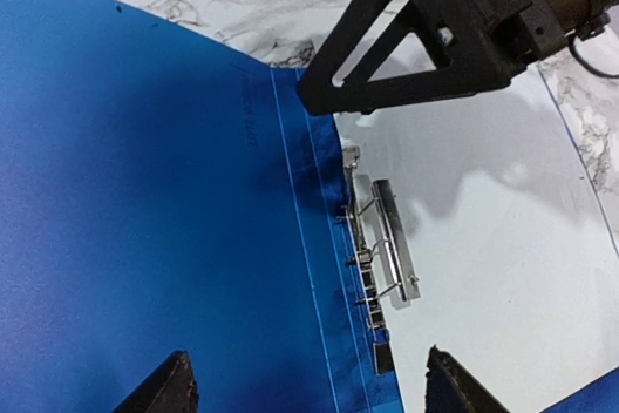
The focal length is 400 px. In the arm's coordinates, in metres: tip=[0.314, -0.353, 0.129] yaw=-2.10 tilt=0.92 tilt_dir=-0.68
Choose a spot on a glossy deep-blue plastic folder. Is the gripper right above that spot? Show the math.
Glossy deep-blue plastic folder: pixel (142, 195)
Going straight down, the gripper lands at: (269, 366)
Gap right in the picture ≈ -0.078 m
Gap up in the picture ≈ 0.089 m
Picture right, in the arm's axes = (cos(yaw), sin(yaw)) = (cos(-2.10), sin(-2.10)) = (-0.505, -0.863)
Picture up, in the arm's axes = (-sin(yaw), cos(yaw)) = (0.863, -0.505)
Move = gap right × picture right + gap up × picture up = -0.078 × (-0.505, -0.863) + 0.089 × (0.863, -0.505) = (0.116, 0.022) m
Target = tip + move = (0.314, -0.353) + (0.116, 0.022) = (0.430, -0.331) m
Length of the move = √(0.116² + 0.022²) = 0.118 m
Lined up (within 0.02 m)? 0.118 ≥ 0.02, so no
